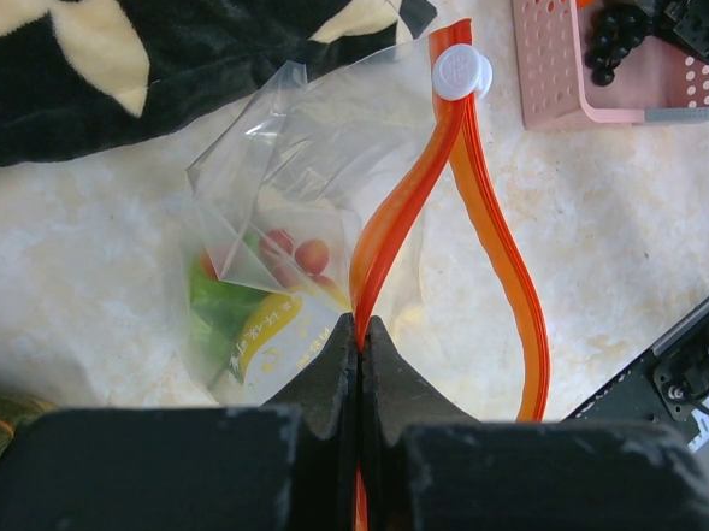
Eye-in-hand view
Query: How far away from the viewer does the surface at 113,278 sit? Use a full sentence.
Result: The surface at 113,278 has a depth from the camera of 34.5 centimeters.
Query: Say how far the surface at 408,329 is from the surface at 113,260. Use a full sentence.
Result: Taking depth into account, the surface at 408,329 and the surface at 113,260 are 24.2 centimeters apart.
Query: Along the viewing direction, how far away is the surface at 408,329? Use a full sentence.
Result: The surface at 408,329 appears at a camera distance of 41.3 centimeters.
Query: Depth estimate for the surface at 21,328, please. Use a full sentence.
Result: The surface at 21,328 is at a depth of 32.9 centimeters.
